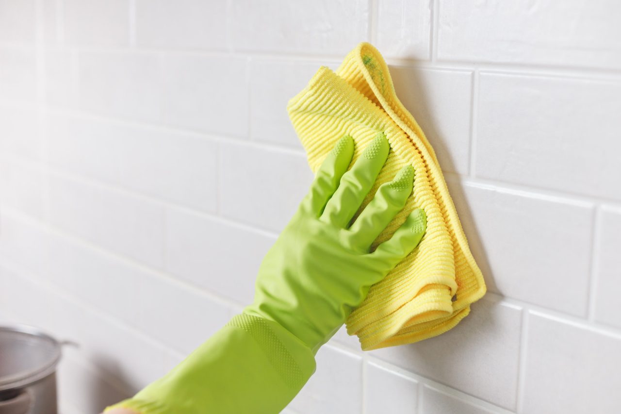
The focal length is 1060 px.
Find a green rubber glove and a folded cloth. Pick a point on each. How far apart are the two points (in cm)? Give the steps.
Green rubber glove: at (335, 245), depth ≈ 89.0 cm
Folded cloth: at (443, 241), depth ≈ 87.4 cm
Gap across the image ≈ 9.0 cm
Depth gap = 89.0 - 87.4 = 1.6 cm
Total distance = √(gap across the image² + depth gap²) = √(9.0² + 1.6²) = 9.1 cm
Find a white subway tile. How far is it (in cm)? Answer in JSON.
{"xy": [138, 159], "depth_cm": 125.9}
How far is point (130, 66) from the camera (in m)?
1.241
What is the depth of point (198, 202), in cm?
117.9
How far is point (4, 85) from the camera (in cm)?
153.5
